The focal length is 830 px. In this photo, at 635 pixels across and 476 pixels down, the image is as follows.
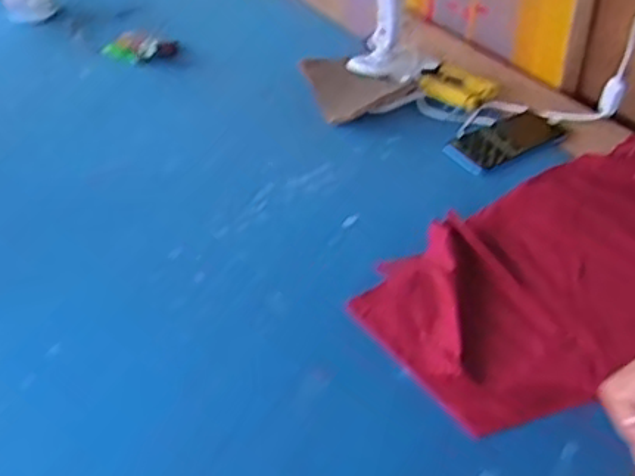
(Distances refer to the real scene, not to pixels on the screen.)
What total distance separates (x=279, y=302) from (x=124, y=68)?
0.54 meters

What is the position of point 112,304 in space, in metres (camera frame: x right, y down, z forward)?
(-0.205, 0.065, 0.874)

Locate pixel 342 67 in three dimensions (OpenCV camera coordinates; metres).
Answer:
(0.035, -0.240, 1.150)

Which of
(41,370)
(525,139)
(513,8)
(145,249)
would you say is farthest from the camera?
(525,139)

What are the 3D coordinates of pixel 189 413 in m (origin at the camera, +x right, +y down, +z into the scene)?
(-0.115, 0.159, 0.794)

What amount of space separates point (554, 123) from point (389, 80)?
23.7 centimetres

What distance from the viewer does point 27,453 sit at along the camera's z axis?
74.8cm

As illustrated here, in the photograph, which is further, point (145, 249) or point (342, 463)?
point (145, 249)

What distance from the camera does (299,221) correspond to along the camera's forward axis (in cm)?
94.9

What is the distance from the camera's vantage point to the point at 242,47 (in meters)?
1.25

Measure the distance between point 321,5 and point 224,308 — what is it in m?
0.84

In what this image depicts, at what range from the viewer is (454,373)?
2.446 ft

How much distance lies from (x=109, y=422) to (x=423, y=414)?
28.0 centimetres

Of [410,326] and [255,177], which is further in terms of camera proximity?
[255,177]

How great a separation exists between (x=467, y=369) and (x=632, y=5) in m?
0.67

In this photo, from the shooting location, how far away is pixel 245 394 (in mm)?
805

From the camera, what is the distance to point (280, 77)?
1.16 meters

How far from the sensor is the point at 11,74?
4.065ft

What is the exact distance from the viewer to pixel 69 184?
3.370 ft

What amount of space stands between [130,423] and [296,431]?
150mm

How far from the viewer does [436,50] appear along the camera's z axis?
4.293 ft

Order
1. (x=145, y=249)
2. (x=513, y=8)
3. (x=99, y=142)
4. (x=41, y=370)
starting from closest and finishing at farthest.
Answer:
(x=41, y=370), (x=145, y=249), (x=99, y=142), (x=513, y=8)

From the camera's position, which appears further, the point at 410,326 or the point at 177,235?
the point at 177,235
